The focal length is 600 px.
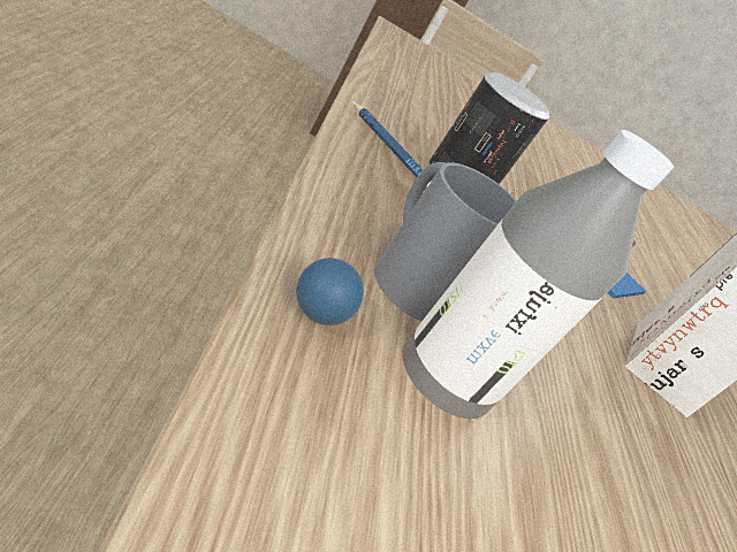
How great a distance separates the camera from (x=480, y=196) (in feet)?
1.394

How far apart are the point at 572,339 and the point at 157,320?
4.137 ft

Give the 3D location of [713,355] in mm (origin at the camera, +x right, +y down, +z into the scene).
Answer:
(272, 63, 472)

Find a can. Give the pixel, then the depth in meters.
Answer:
[493, 128], 0.558 meters

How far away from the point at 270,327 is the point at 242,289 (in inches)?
1.18

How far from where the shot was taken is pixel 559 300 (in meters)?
0.302

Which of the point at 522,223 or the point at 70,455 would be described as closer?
the point at 522,223

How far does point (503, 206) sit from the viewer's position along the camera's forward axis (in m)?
0.418

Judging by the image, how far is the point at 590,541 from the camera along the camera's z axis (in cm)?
33.5

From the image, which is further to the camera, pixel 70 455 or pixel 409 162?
pixel 70 455

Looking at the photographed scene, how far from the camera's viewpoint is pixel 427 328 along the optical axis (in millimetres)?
355

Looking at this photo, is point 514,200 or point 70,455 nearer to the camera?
point 514,200

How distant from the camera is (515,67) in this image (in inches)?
84.89

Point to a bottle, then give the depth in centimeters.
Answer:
(532, 280), 30.1 centimeters

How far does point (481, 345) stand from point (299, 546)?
141 mm

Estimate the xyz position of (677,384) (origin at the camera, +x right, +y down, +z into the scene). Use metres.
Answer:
(0.254, 0.090, 0.492)

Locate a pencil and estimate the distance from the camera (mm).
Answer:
(389, 140), 604 mm

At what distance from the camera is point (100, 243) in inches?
64.48

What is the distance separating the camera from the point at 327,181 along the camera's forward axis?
49.3 cm

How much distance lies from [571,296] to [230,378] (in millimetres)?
175

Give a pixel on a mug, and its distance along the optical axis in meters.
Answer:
(439,235), 0.378 meters
